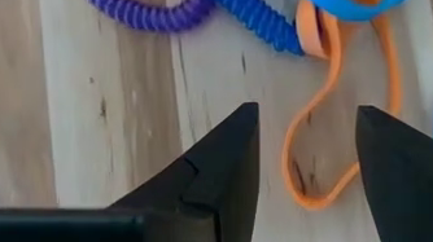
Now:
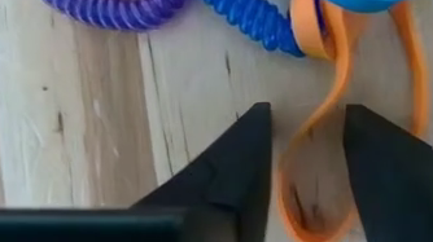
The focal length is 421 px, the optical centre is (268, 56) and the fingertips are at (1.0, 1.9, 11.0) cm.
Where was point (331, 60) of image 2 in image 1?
[327, 59]
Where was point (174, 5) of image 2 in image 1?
[202, 14]
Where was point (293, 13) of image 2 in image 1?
[298, 21]
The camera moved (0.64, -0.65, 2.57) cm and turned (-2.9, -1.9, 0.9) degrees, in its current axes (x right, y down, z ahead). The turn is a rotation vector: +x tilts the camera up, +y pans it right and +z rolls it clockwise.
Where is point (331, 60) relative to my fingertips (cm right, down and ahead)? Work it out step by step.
In image 1: (327, 59)
Lens distortion: small
Without the rotation = (327, 59) rotated by (2.9, 1.9, -0.9) degrees = (341, 37)
Disparity in y = 37 - 60 = -23 px
Pixels from centre = 37 - 56 = -19 px
Depth = (focal length * move down - pixels from centre * move ahead) / disparity = (421 * (-0.65) - (-19) * 2.57) / (-23) = (-273.65 - (-48.83)) / (-23) = -224.82 / (-23) = 9.8 cm
Right of the camera = (x - centre x) * depth / focal length = (331 - 268) * 9.8 / 421 = 1.5 cm
Down from the camera = (y - centre y) * depth / focal length = (60 - 56) * 9.8 / 421 = 0.1 cm
From the fingertips = (right, down, depth) - fingertips = (1.5, 0.1, 9.8) - (1.0, 1.9, 11.0) = (0.5, -1.8, -1.2) cm
Is that point where the fingertips would close? no
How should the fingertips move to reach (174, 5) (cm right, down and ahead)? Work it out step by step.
In image 1: (202, 14)
Lens distortion: small
Without the rotation = (202, 14) rotated by (2.9, 1.9, -0.9) degrees = (215, -6)
Disparity in x = 215 - 174 = 41 px
Pixels from centre = 215 - 268 = -53 px
Depth = (focal length * move right - pixels from centre * move ahead) / disparity = (421 * 0.64 - (-53) * 2.57) / 41 = (269.44 - (-136.21)) / 41 = 405.65 / 41 = 9.9 cm
Right of the camera = (x - centre x) * depth / focal length = (174 - 268) * 9.9 / 421 = -2.2 cm
Down from the camera = (y - centre y) * depth / focal length = (5 - 56) * 9.9 / 421 = -1.2 cm
From the fingertips = (right, down, depth) - fingertips = (-2.2, -1.2, 9.9) - (1.0, 1.9, 11.0) = (-3.2, -3.1, -1.1) cm
Is that point where the fingertips would close? no
